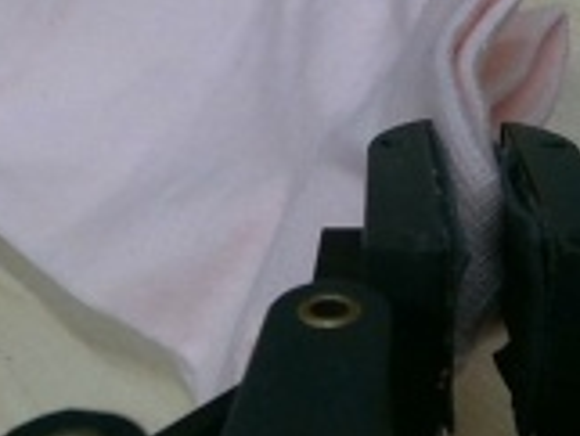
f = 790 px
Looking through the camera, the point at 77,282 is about 16 cm away.
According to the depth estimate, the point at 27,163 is 18 cm from the camera.
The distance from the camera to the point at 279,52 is 17 cm.
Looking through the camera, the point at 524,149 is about 9 cm away.
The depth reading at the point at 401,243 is 8 cm.
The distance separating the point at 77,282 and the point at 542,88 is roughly 10 cm.
